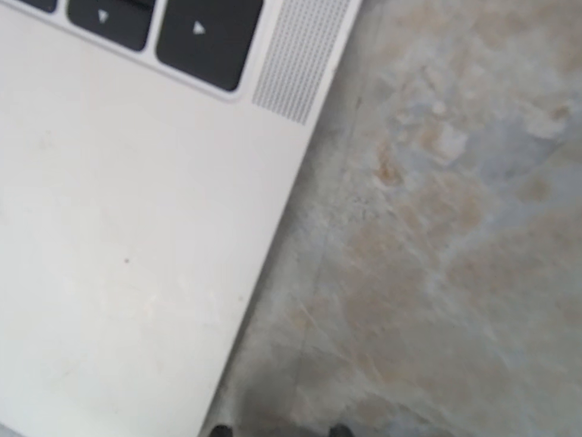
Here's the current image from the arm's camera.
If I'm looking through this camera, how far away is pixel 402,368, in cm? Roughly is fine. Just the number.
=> 9
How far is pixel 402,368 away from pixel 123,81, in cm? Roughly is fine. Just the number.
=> 8
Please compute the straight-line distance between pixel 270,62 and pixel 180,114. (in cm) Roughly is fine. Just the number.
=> 2
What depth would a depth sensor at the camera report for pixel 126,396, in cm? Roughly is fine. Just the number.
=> 10
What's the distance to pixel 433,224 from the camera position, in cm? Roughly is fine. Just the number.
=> 8
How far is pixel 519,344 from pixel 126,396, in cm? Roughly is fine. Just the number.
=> 9
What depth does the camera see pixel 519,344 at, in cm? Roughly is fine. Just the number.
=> 9
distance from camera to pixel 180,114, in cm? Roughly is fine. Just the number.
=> 8
